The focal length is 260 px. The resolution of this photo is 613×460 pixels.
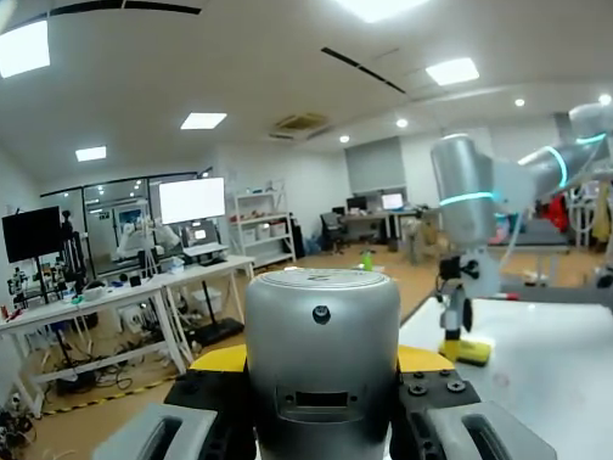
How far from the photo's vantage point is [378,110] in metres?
3.911

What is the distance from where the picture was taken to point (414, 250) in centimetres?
360.2

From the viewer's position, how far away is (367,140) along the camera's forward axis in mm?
5409

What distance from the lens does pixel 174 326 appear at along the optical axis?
1981mm

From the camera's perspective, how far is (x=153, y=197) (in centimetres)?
480.8

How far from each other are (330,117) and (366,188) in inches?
79.50

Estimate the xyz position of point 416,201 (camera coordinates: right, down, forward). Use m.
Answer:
(2.249, -0.600, 4.937)

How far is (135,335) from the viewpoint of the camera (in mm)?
2259

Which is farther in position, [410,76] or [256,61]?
[410,76]

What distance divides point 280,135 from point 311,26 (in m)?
3.198

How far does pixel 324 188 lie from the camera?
5.881 m

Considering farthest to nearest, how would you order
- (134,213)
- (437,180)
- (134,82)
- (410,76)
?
(134,213) → (410,76) → (134,82) → (437,180)

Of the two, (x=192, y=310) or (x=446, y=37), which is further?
(x=192, y=310)

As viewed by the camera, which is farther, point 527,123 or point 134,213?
point 134,213

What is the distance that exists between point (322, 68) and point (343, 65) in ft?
0.777

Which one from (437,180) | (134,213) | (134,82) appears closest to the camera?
(437,180)

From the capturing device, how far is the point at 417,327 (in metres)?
0.562

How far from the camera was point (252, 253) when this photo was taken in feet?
16.211

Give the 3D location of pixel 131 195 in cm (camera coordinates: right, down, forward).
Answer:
(-371.9, -75.0, 453.2)

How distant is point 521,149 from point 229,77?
4.845 m

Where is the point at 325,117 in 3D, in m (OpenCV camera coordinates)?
(0.298, -1.945, 4.148)

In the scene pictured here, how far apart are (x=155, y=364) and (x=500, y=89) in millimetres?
5241

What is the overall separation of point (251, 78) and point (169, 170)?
344.9cm
